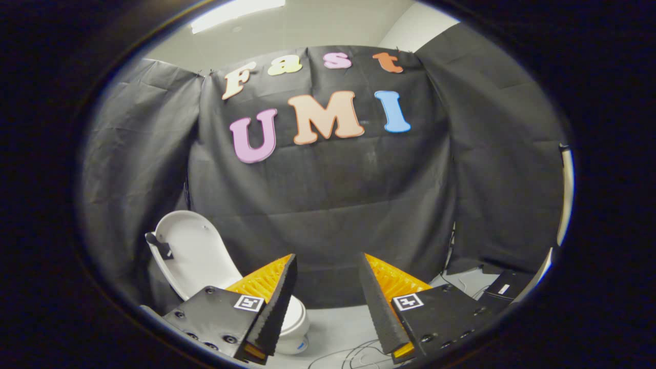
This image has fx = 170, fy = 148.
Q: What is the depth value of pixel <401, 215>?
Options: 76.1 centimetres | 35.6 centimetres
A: 76.1 centimetres
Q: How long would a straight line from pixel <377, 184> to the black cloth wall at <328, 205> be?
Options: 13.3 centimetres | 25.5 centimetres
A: 25.5 centimetres
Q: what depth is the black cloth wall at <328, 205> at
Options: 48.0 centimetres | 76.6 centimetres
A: 76.6 centimetres
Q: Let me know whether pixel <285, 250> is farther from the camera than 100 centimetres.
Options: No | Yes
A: No
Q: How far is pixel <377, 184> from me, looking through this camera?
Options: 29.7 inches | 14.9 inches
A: 29.7 inches
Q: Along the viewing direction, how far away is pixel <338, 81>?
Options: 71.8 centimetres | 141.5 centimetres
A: 71.8 centimetres
